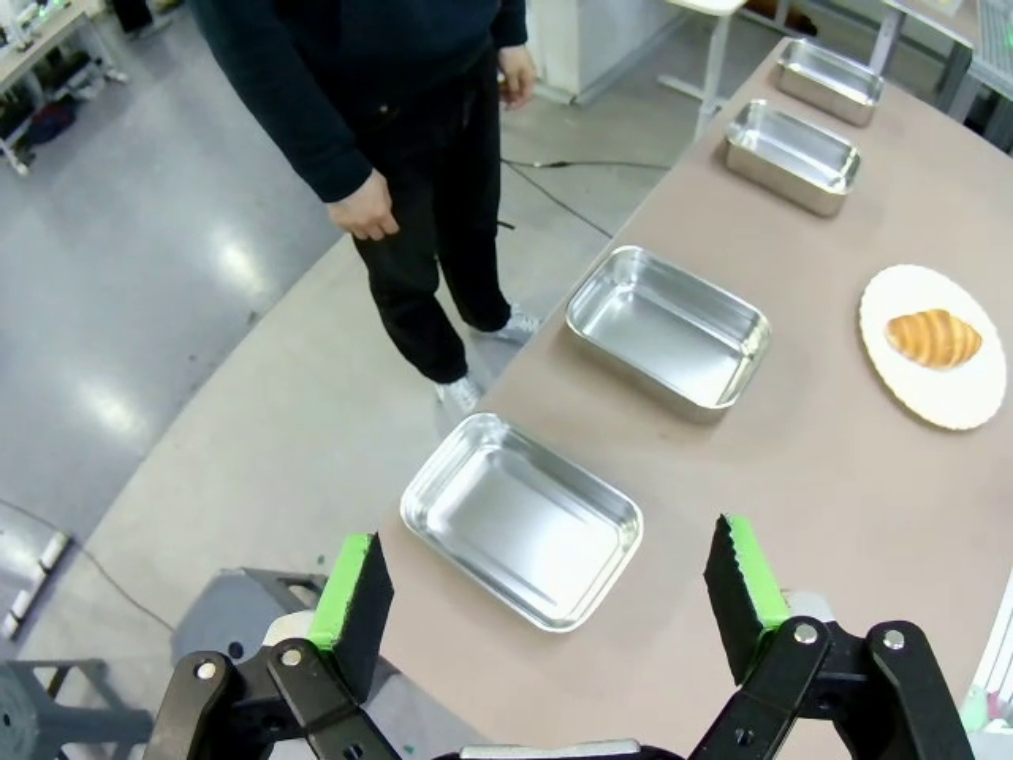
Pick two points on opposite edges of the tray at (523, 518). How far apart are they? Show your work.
Real size ≈ 12.9 cm
Edges: (478, 580), (565, 459)
Size in pixels = sqrt((565 - 478)^2 + (580 - 459)^2) = 149 px
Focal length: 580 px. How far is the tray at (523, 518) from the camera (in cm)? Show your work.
Depth = focal length * real size / size in pixels = 580 * 12.9 / 149 = 50.2 cm
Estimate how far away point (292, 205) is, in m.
2.022
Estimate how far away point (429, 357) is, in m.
1.402
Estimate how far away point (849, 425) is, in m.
0.524
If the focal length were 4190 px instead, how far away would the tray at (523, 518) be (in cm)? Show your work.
Depth = focal length * real size / size in pixels = 4190 * 12.9 / 149 = 362.8 cm
